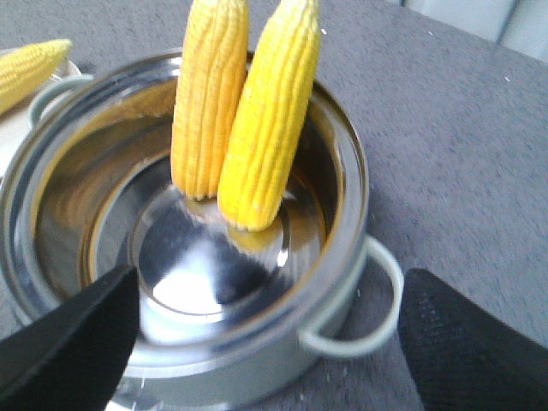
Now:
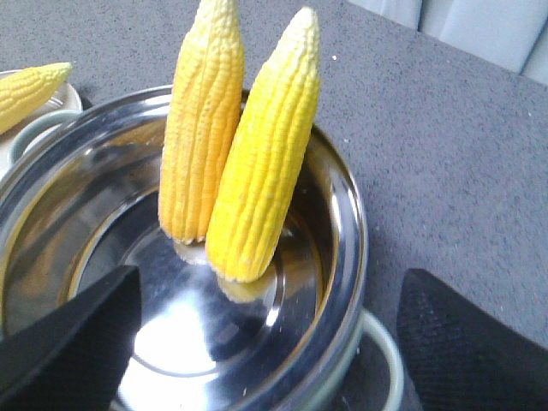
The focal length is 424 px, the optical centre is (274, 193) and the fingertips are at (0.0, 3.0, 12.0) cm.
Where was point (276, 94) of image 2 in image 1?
[282, 47]
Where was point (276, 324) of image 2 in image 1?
[284, 271]
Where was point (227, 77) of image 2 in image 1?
[235, 34]
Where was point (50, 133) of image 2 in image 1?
[67, 96]
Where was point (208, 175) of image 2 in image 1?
[218, 130]
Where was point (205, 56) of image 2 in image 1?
[215, 14]
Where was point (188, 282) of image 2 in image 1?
[201, 234]
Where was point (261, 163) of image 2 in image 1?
[269, 113]
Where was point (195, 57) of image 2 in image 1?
[206, 15]
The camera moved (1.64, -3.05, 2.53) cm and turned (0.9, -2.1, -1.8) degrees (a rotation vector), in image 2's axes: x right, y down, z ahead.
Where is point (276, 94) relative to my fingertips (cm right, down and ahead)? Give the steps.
Same point in image 1: (282, 47)
Lens distortion: small
Without the rotation = (282, 47) rotated by (-0.9, 2.1, 1.8) degrees = (302, 55)
Shift in y = 55 - 94 = -39 px
Pixels from centre = 55 - 193 = -138 px
Depth = (focal length * move down - pixels from centre * move ahead) / shift = (424 * (-3.05) - (-138) * 2.53) / (-39) = (-1293.2 - (-349.14)) / (-39) = -944.06 / (-39) = 24.2 cm
Right of the camera = (x - centre x) * depth / focal length = (276 - 274) * 24.2 / 424 = 0.1 cm
Down from the camera = (y - centre y) * depth / focal length = (94 - 193) * 24.2 / 424 = -5.7 cm
From the fingertips = (right, down, depth) - fingertips = (0.1, -5.7, 24.2) - (0.0, 3.0, 12.0) = (0.1, -8.7, 12.2) cm
Between the fingers? no
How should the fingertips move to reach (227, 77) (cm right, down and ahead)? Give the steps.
Same point in image 1: (235, 34)
Lens distortion: small
Without the rotation = (235, 34) rotated by (-0.9, 2.1, 1.8) degrees = (256, 41)
Shift in y = 41 - 77 = -36 px
Pixels from centre = 41 - 193 = -152 px
Depth = (focal length * move down - pixels from centre * move ahead) / shift = (424 * (-3.05) - (-152) * 2.53) / (-36) = (-1293.2 - (-384.56)) / (-36) = -908.64 / (-36) = 25.2 cm
Right of the camera = (x - centre x) * depth / focal length = (227 - 274) * 25.2 / 424 = -2.8 cm
Down from the camera = (y - centre y) * depth / focal length = (77 - 193) * 25.2 / 424 = -6.9 cm
From the fingertips = (right, down, depth) - fingertips = (-2.8, -6.9, 25.2) - (0.0, 3.0, 12.0) = (-2.8, -9.9, 13.2) cm
Between the fingers? no
